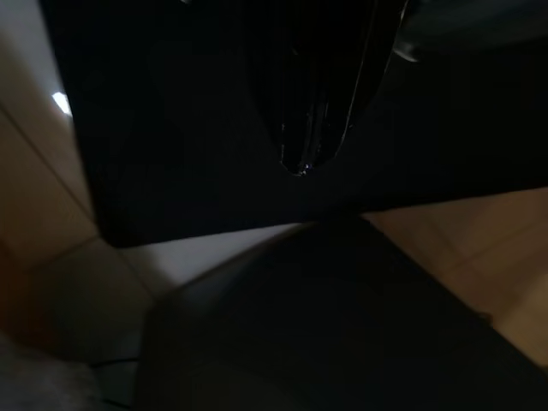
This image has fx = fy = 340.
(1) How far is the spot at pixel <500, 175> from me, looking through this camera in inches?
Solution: 35.4 in.
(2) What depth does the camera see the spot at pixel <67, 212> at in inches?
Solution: 25.0 in.
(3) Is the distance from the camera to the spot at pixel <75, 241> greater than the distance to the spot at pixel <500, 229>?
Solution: No.
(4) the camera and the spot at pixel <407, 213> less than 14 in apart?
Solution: No.
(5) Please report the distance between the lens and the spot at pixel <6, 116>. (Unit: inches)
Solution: 21.5 in.
